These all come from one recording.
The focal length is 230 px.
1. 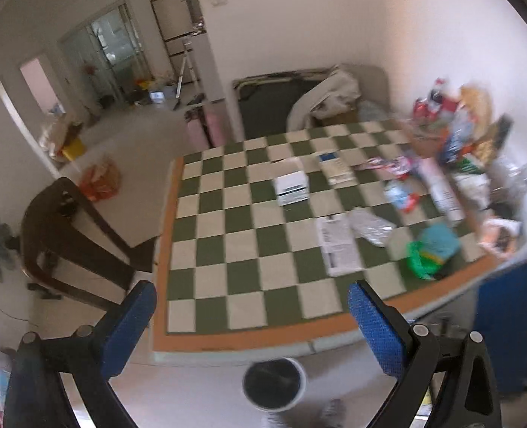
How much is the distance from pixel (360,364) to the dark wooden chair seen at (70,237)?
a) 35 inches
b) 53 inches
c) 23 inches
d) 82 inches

b) 53 inches

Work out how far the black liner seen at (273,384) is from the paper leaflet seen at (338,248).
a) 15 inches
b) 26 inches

b) 26 inches

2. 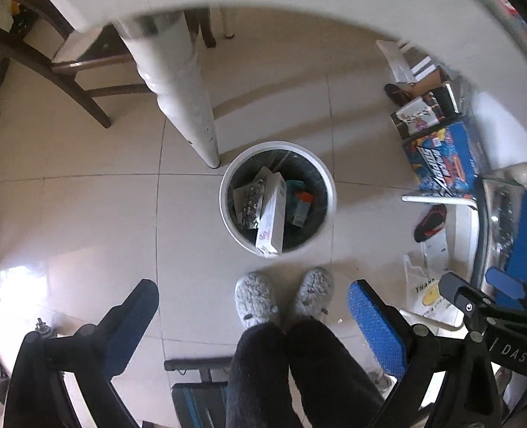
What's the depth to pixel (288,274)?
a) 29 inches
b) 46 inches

a) 29 inches

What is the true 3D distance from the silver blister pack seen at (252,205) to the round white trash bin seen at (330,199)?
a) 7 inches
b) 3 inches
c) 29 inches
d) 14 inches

a) 7 inches

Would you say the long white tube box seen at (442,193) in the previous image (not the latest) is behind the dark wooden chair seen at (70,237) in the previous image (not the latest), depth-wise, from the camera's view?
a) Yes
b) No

b) No

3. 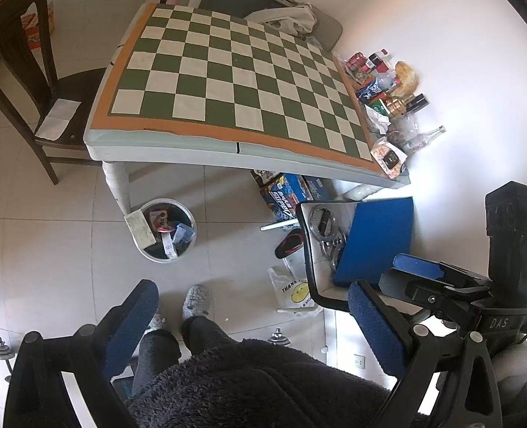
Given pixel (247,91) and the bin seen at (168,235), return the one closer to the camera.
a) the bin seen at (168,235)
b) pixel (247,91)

b) pixel (247,91)

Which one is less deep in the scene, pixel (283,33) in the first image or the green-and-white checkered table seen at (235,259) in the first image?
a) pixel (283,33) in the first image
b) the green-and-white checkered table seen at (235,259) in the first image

b) the green-and-white checkered table seen at (235,259) in the first image

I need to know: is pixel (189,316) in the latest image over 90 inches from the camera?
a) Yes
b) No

b) No

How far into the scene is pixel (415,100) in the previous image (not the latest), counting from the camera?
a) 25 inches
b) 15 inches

a) 25 inches

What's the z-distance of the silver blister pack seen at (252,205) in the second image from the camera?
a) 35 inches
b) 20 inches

b) 20 inches

